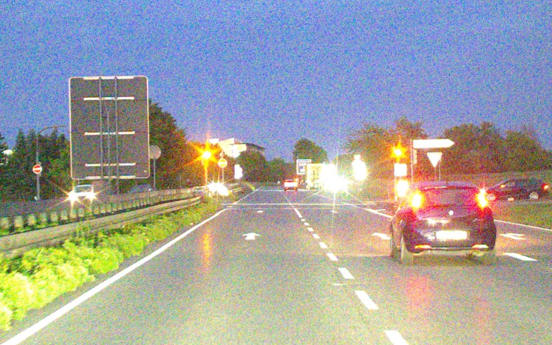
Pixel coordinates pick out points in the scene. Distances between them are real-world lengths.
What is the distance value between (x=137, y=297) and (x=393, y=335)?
564 centimetres

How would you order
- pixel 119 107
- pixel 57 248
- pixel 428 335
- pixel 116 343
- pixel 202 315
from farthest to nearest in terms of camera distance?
1. pixel 119 107
2. pixel 57 248
3. pixel 202 315
4. pixel 428 335
5. pixel 116 343

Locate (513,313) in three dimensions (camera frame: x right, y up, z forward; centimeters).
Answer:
(273, -161, 1922)

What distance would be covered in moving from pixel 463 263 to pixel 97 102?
2560cm

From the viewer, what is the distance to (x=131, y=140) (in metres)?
53.9

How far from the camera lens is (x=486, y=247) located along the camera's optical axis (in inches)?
1125

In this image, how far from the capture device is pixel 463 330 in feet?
56.5

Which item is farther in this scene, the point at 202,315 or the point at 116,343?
the point at 202,315

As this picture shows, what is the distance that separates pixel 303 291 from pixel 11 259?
4.11 m

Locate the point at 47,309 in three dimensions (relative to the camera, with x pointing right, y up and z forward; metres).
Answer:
(-2.64, -1.57, 19.18)

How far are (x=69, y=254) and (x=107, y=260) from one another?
2.29m

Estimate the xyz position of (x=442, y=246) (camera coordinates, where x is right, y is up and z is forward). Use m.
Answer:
(2.83, -1.26, 28.46)

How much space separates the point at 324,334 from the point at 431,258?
12.4m

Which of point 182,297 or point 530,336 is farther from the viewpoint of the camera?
point 182,297

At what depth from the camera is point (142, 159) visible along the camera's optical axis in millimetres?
53867

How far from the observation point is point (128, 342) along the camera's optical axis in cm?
1560

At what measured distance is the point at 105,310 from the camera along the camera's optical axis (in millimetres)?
19613

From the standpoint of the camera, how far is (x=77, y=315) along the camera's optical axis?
18.8 metres

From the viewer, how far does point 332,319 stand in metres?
18.5

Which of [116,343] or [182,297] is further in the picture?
[182,297]

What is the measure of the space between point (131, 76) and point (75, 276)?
3248cm

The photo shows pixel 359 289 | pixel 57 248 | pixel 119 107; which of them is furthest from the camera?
pixel 119 107

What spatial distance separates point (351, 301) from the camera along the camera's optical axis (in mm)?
20967
